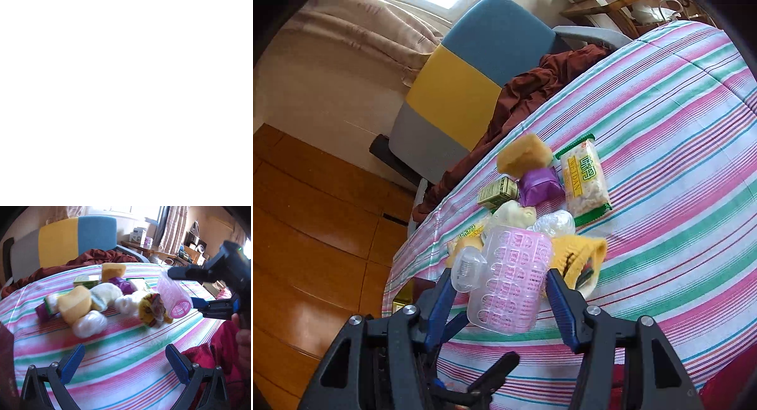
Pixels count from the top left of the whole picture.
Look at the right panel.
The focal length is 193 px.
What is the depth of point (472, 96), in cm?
76.3
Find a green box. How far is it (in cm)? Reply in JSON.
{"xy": [498, 192], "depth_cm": 29.3}
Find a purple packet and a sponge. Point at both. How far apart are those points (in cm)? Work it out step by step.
Purple packet: at (538, 186), depth ≈ 22.7 cm
Sponge: at (523, 155), depth ≈ 24.5 cm
Difference in the image plane ≈ 4.7 cm
Depth difference = 24.5 - 22.7 = 1.8 cm
Distance = √(difference in the image plane² + depth difference²) = √(4.7² + 1.8²) = 5.0 cm
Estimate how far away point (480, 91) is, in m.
0.744
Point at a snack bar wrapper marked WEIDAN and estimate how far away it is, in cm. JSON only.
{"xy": [583, 181], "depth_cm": 19.0}
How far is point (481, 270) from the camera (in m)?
0.106
